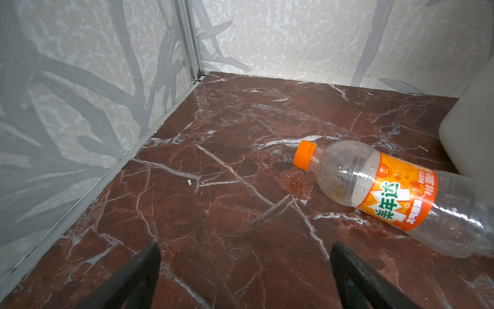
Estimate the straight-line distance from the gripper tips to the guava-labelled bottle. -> 0.154 m.
